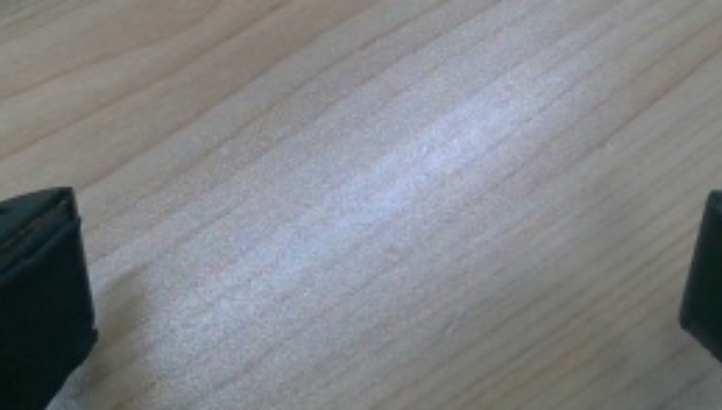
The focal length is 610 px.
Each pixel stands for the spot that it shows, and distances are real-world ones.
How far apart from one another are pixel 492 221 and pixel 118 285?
6.9 centimetres

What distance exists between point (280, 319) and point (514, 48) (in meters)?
0.08

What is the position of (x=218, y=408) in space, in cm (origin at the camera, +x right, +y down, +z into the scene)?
(-2.3, 3.3, 9.8)

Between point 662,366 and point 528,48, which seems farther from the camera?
point 528,48

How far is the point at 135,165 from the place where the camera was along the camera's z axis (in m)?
0.12

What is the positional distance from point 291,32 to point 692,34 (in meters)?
0.09

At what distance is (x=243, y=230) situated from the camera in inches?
4.38

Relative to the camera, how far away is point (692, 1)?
14.4 centimetres

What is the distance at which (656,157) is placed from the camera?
125 millimetres

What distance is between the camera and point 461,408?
102 millimetres

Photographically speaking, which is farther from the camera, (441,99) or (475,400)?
(441,99)

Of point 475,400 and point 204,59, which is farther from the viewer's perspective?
point 204,59

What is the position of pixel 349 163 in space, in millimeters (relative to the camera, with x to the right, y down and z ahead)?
(-2, -8, 119)

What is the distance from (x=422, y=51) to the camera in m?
0.13

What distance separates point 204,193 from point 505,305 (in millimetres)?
59

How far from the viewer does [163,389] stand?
0.10m

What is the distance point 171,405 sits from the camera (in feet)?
0.32

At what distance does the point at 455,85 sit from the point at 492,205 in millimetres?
28

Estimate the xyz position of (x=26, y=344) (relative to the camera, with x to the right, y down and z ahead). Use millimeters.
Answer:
(-41, 17, 73)

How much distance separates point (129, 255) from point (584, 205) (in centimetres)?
8.6

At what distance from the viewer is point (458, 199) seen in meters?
0.12
